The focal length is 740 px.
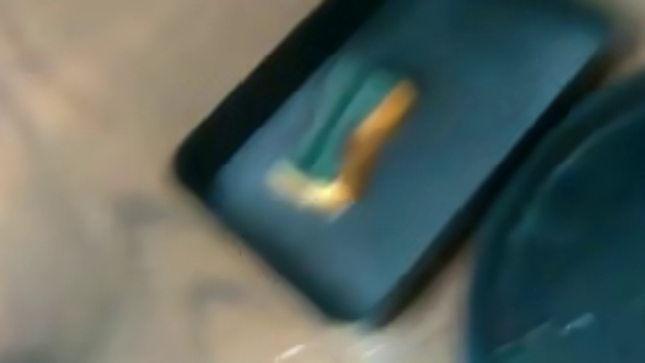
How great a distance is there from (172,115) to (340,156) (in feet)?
0.547

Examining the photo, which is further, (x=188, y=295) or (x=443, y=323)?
(x=188, y=295)

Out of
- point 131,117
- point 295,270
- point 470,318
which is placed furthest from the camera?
point 131,117

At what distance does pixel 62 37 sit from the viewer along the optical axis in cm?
66.9

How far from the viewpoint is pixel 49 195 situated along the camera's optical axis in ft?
1.925

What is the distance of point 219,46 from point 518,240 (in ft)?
0.967

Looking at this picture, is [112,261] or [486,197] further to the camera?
[112,261]

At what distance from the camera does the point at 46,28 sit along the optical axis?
682 mm

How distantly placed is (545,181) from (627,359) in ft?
0.376

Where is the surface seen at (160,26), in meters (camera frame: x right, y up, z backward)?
(-0.132, 0.129, -0.635)

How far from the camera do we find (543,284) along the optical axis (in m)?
0.417

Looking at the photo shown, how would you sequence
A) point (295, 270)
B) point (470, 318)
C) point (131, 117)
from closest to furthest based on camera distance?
point (470, 318)
point (295, 270)
point (131, 117)

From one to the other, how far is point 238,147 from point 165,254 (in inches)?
3.49

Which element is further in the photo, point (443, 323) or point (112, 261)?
point (112, 261)

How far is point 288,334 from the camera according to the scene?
0.463 metres

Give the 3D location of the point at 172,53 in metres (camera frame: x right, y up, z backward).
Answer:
(-0.119, 0.103, -0.614)

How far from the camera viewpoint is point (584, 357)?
391 millimetres

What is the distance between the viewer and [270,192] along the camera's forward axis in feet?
1.693

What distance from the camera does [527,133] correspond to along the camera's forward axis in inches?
17.10

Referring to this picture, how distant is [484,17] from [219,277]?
258 millimetres

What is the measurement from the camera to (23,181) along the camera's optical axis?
23.73 inches

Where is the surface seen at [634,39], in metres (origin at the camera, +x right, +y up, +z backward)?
(0.210, 0.095, -0.473)

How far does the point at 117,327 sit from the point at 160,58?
0.223 meters
